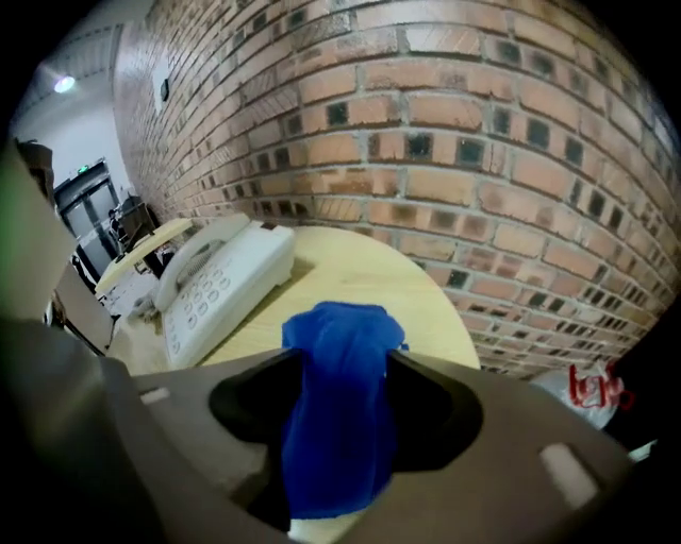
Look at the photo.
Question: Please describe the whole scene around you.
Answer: I'm looking at a light wooden table with a rounded edge, with a white push-button phone on it and a soft blue item at my gripper. A patterned brick wall runs behind the table. Further back on the left are a white wall, a grey door with a green sign above it and a bright ceiling light.

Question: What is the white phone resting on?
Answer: The light wooden table

Question: Is the table at (362, 277) more in the foreground than the spot at pixel (289, 190)? True or false?
Answer: true

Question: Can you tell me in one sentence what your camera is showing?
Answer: My gripper is at a blue, cloth-like item over a pale wooden table with a white phone on it, beside a brick wall.

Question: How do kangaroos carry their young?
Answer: Mother kangaroos carry their joeys in a pouch on their belly.

Question: Of the phone at (217, 282) and the spot at pixel (228, 231), which is a longer way from the camera?
Answer: That's the spot at pixel (228, 231).

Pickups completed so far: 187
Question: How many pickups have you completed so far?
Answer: 187 pickups

